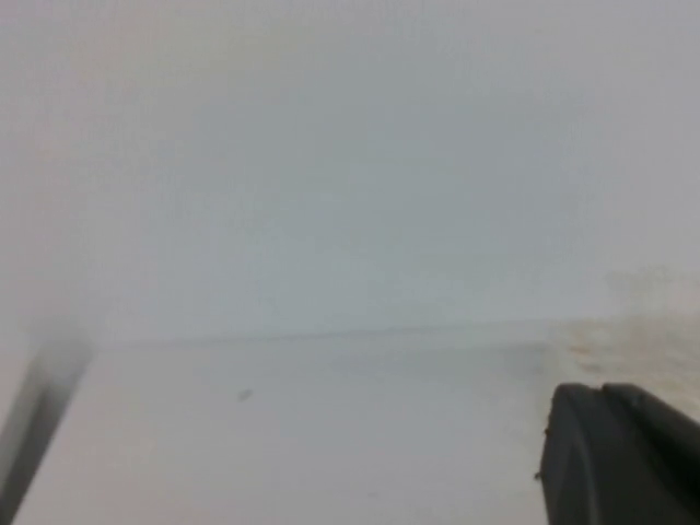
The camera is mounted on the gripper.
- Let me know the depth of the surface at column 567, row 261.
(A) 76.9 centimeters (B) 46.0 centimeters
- (B)
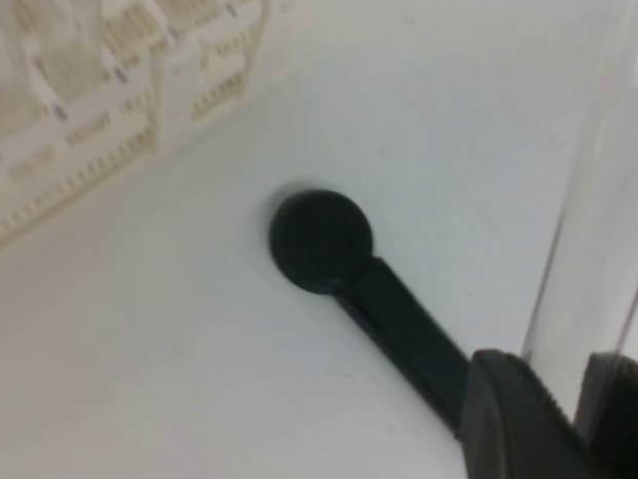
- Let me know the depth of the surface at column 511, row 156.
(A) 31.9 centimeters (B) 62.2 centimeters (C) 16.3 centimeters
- (A)
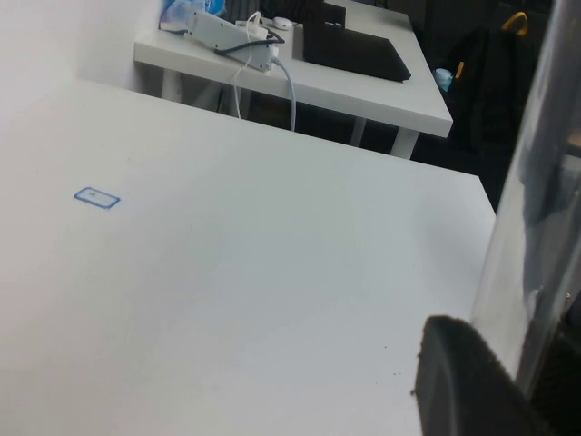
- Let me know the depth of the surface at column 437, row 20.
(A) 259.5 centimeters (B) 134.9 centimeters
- (B)
